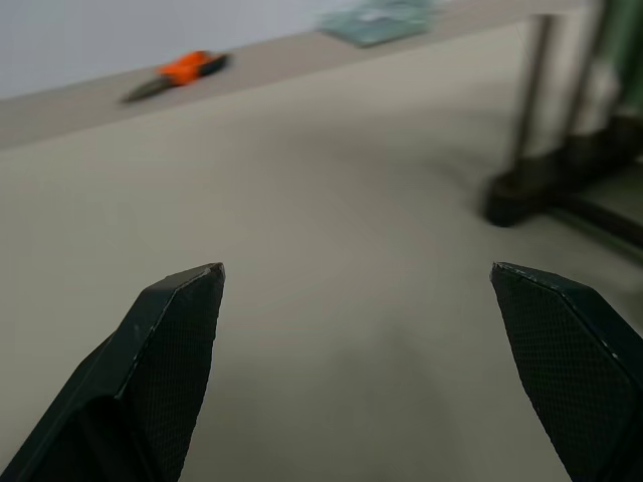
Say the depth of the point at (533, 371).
8.3 cm.
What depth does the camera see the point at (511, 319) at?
9.3 cm.
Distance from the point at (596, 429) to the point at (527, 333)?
2.4 cm.
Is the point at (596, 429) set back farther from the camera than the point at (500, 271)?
No.
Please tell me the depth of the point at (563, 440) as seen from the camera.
7.3 cm.
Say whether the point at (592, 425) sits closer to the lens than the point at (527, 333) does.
Yes.
